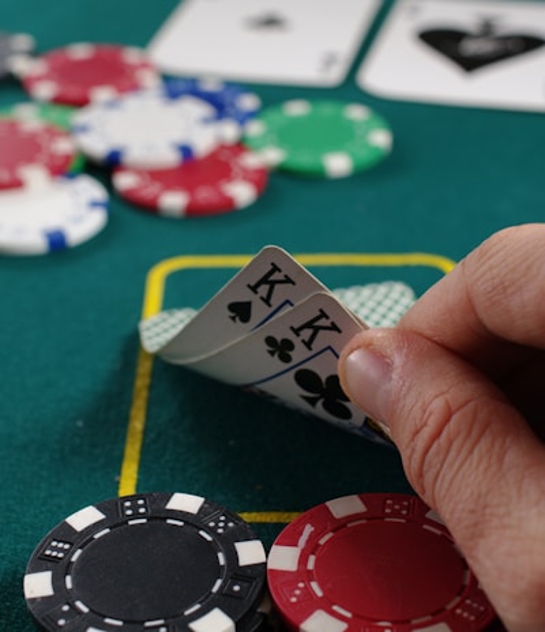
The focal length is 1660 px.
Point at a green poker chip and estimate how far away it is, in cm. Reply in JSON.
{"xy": [319, 138], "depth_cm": 43.2}
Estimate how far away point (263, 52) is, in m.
0.485
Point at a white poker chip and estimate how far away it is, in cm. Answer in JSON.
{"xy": [151, 130], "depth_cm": 42.6}
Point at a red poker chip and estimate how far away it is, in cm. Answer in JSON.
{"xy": [196, 184], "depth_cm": 41.0}
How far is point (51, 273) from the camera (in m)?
0.379
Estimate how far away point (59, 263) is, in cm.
38.3
